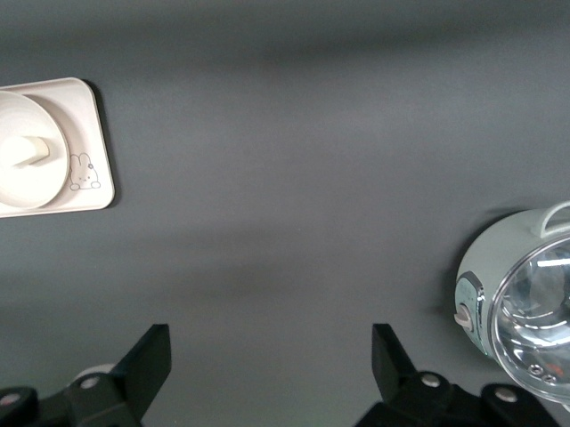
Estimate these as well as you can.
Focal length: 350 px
The distance from the camera to the point at [118, 330] is 67.4 cm.
Measured in 3D, the distance from the point at [305, 170] to the point at [118, 330] is 48.4 cm.
In this image, the depth of the point at [183, 244] is roughly 61.8 cm.
The picture puts the point at [305, 170] at a depth of 56.5 cm.
The camera sees the point at [79, 45] at a depth of 56.1 cm.
The distance between the lens and the point at [218, 223] is 60.2 cm.
